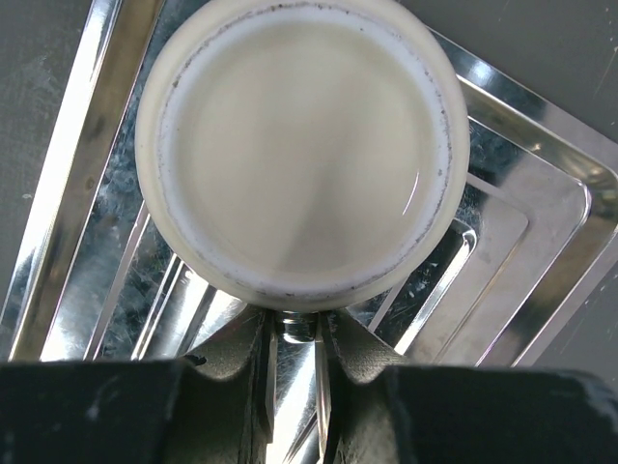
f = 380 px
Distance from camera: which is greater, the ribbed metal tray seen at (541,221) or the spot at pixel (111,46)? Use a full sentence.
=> Depth comparison of the ribbed metal tray seen at (541,221) and the spot at pixel (111,46): the farther is the ribbed metal tray seen at (541,221).
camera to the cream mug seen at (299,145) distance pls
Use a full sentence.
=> The z-distance from the camera to the cream mug seen at (299,145) is 0.095 meters.
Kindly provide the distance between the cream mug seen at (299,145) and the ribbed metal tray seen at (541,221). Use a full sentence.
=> In the real scene, the cream mug seen at (299,145) and the ribbed metal tray seen at (541,221) are separated by 0.153 meters, point to point.
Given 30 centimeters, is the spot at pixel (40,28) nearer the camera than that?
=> yep
